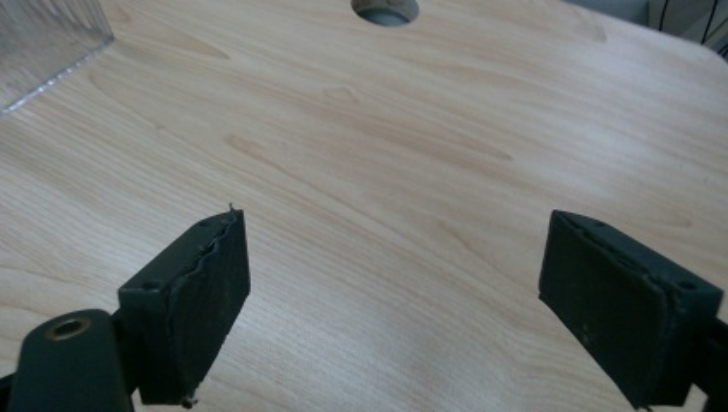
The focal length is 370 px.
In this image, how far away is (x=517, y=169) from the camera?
0.673 ft

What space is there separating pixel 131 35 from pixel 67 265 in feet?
0.496

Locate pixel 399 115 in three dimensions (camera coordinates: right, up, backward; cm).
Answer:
(2.1, 5.2, -21.6)

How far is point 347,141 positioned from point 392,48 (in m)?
0.087

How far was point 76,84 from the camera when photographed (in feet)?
0.667

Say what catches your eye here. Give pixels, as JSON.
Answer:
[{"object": "clear box", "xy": [43, 40]}]

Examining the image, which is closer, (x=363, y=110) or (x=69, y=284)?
(x=69, y=284)

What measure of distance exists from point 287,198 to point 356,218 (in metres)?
0.035

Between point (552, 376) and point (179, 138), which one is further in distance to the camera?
point (179, 138)

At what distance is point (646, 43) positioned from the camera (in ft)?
0.921

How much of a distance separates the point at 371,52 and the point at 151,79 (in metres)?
0.133

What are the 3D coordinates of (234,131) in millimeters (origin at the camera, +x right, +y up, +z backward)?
(-69, 40, -198)

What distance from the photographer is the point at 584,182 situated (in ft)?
0.672

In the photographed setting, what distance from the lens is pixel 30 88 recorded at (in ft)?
0.632

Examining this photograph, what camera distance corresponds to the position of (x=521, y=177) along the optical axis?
0.664 ft

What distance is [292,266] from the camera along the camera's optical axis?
0.163m

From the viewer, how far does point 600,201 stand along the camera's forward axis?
0.200 metres

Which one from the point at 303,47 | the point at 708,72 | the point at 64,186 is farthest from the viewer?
the point at 708,72
